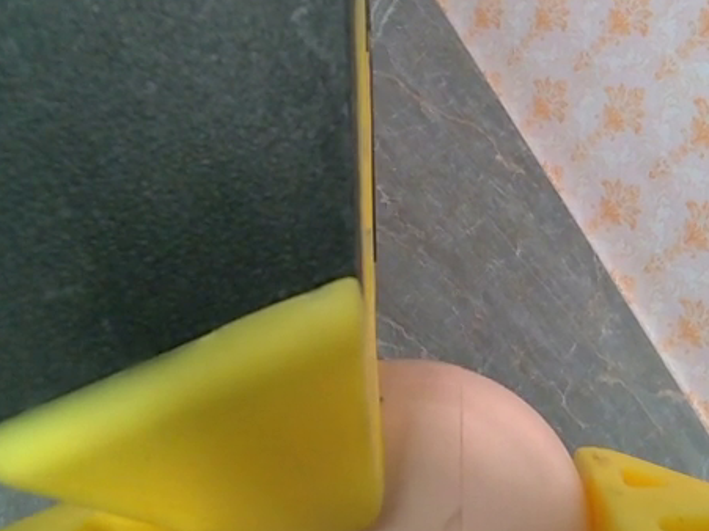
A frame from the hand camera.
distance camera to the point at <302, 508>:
6.5 centimetres
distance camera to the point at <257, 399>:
5.6 centimetres
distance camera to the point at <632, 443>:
49.6 centimetres
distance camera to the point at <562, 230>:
60.6 centimetres
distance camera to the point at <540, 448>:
7.7 centimetres
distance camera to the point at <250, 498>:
6.4 centimetres
